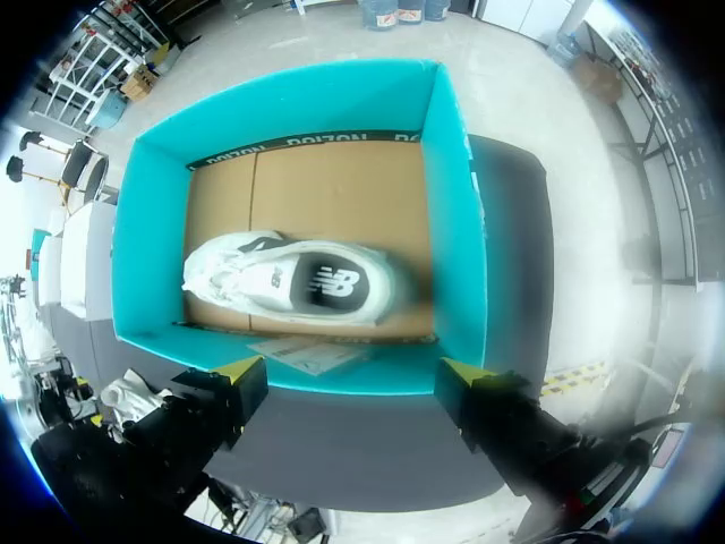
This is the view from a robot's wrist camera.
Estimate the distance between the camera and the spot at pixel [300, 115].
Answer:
23.9 cm
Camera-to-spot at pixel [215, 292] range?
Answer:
25.4 cm
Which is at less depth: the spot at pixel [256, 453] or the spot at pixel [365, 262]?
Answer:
the spot at pixel [365, 262]
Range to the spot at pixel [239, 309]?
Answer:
25.1 cm
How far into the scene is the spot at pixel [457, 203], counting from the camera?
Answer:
18.8 cm
